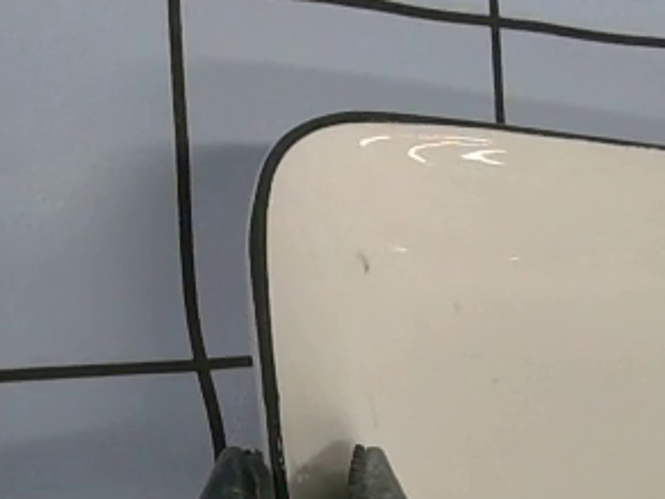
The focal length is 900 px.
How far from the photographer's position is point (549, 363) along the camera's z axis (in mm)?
188

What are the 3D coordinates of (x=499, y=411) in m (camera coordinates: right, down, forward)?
(0.034, 0.033, 0.180)

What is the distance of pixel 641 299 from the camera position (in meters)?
0.20

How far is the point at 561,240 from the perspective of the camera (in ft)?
0.64

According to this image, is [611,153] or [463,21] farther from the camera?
[463,21]

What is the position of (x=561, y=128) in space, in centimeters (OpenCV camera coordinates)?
(5.8, -3.0, 23.5)

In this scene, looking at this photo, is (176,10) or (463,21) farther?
(463,21)

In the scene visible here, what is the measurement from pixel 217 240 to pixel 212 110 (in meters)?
0.03

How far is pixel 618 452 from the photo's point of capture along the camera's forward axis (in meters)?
0.19

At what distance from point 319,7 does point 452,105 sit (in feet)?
0.13

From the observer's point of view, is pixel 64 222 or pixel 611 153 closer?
pixel 64 222

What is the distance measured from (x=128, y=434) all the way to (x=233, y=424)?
22mm

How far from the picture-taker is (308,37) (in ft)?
0.68

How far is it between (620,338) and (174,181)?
10.3 centimetres

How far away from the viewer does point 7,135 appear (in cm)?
17.5

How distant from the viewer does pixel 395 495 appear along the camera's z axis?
0.382 ft

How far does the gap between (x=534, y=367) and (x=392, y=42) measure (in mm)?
83

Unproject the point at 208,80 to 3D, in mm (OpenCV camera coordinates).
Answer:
(-26, -35, 195)

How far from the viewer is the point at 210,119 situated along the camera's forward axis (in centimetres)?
19.4

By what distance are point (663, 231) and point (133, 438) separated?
0.419 ft

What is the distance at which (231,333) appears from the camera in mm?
188

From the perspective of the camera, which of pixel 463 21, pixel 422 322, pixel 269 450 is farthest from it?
pixel 463 21

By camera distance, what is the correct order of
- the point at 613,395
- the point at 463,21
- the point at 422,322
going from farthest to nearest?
the point at 463,21 → the point at 613,395 → the point at 422,322
